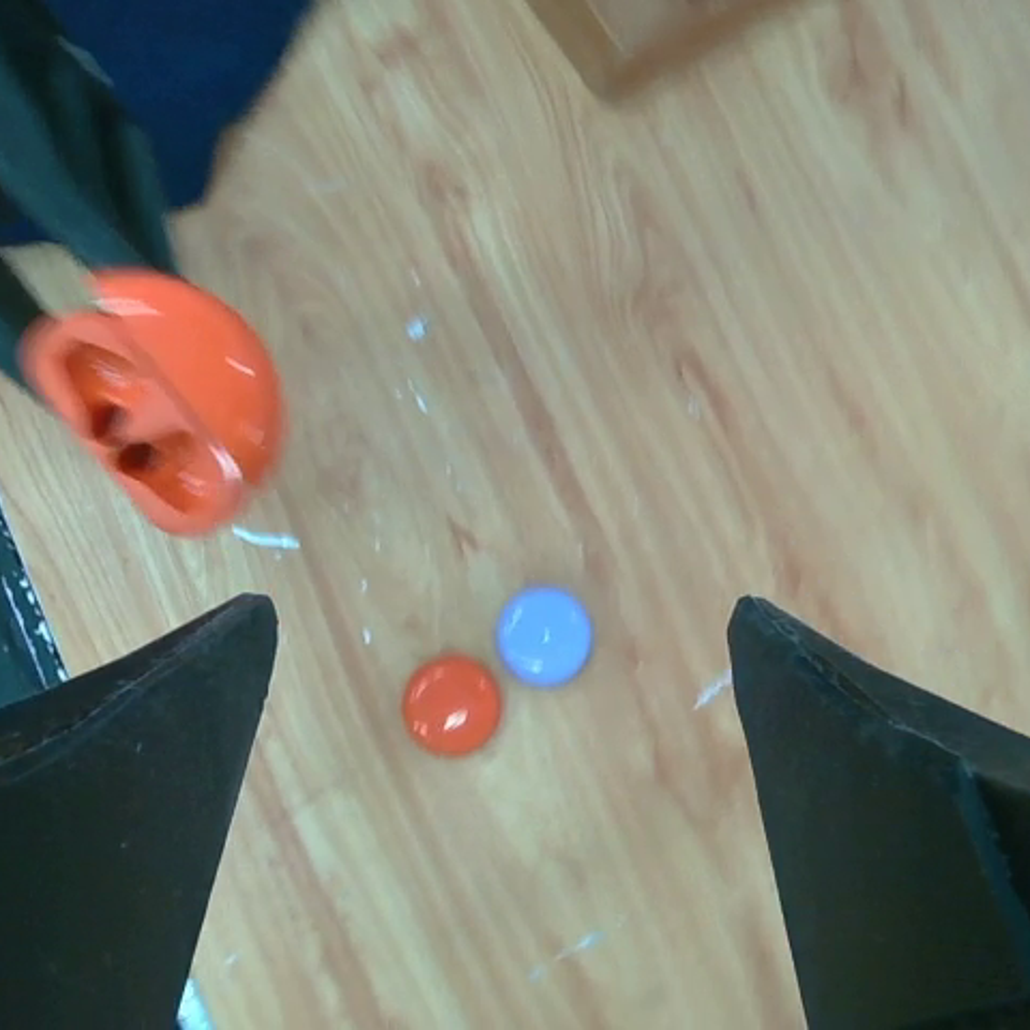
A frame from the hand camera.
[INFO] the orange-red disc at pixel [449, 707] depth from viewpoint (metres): 0.409
